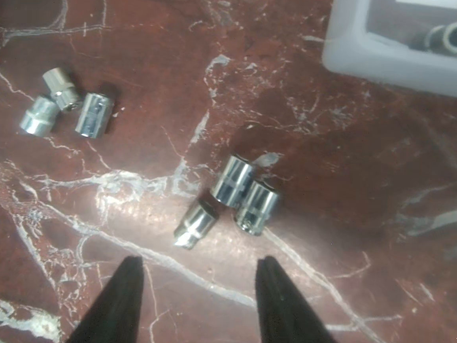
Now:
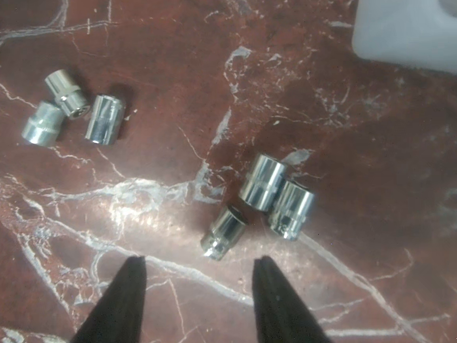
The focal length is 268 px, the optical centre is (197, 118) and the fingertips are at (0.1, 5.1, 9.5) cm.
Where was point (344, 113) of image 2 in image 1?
[313, 121]
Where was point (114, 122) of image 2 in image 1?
[101, 118]
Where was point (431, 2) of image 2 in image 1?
[359, 30]
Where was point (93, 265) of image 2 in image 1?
[78, 247]
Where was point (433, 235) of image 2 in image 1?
[389, 240]
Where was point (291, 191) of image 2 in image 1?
[257, 191]
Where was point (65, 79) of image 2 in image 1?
[60, 76]
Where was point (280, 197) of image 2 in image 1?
[247, 195]
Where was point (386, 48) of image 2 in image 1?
[345, 65]
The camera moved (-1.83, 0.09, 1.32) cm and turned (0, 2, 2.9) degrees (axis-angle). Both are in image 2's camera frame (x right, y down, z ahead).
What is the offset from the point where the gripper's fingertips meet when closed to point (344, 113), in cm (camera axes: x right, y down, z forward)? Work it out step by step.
Match in image 1: (313, 121)
Lens distortion: small
Corrected for the turn = (313, 121) rotated by (0, -2, -2.9) degrees = (302, 115)
Disparity in x = 302 − 344 = -42 px
Pixels from centre = 302 − 197 = 105 px
Depth = (focal length × move right − pixels from centre × move ahead) ÷ disparity = (268 × (-1.83) − 105 × 1.32) ÷ (-42) = (-490.44 − 138.6) ÷ (-42) = -629.04 ÷ (-42) = 15.0 cm
Right of the camera = (x − centre x) × depth ÷ focal length = (344 − 197) × 15.0 ÷ 268 = 8.2 cm
Down from the camera = (y − centre y) × depth ÷ focal length = (113 − 118) × 15.0 ÷ 268 = -0.3 cm
Offset = (right, down, depth) − fingertips = (8.2, -0.3, 15.0) − (0.1, 5.1, 9.5) = (8.1, -5.4, 5.5) cm
Between the fingers? no
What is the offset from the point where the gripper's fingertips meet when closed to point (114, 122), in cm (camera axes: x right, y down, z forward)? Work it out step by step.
Match in image 1: (101, 118)
Lens distortion: small
Corrected for the turn = (101, 118) rotated by (0, -2, -2.9) degrees = (90, 123)
Disparity in x = 90 − 114 = -24 px
Pixels from centre = 90 − 197 = -107 px
Depth = (focal length × move right − pixels from centre × move ahead) ÷ disparity = (268 × (-1.83) − (-107) × 1.32) ÷ (-24) = (-490.44 − (-141.24)) ÷ (-24) = -349.2 ÷ (-24) = 14.5 cm
Right of the camera = (x − centre x) × depth ÷ focal length = (114 − 197) × 14.5 ÷ 268 = -4.5 cm
Down from the camera = (y − centre y) × depth ÷ focal length = (122 − 118) × 14.5 ÷ 268 = 0.2 cm
Offset = (right, down, depth) − fingertips = (-4.5, 0.2, 14.5) − (0.1, 5.1, 9.5) = (-4.6, -4.9, 5.0) cm
Between the fingers? no
